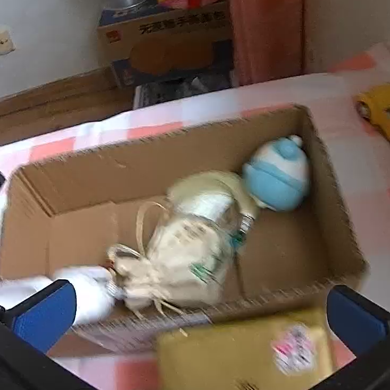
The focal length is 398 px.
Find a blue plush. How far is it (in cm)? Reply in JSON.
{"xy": [278, 176], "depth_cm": 26.6}
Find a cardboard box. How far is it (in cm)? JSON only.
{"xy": [344, 223], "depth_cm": 22.1}
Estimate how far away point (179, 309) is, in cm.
24.1
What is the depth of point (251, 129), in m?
0.282
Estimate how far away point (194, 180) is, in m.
0.309
